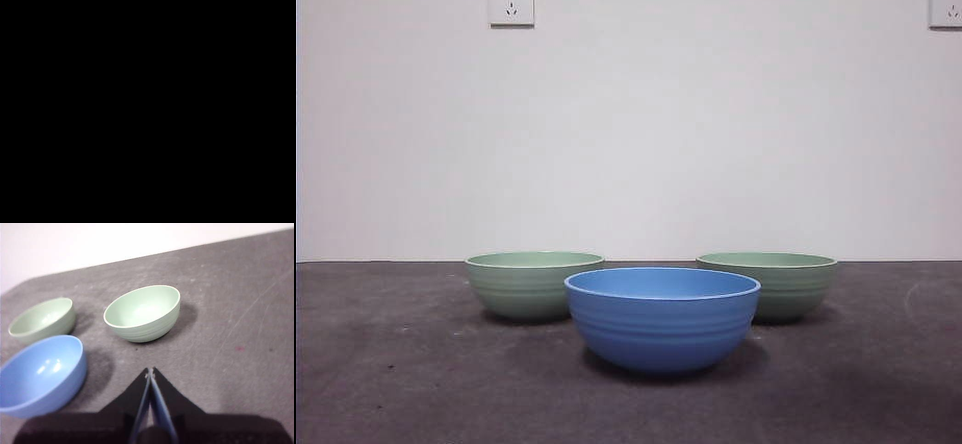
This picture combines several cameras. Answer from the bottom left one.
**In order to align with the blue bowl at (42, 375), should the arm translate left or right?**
Left.

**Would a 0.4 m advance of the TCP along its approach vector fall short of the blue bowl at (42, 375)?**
No.

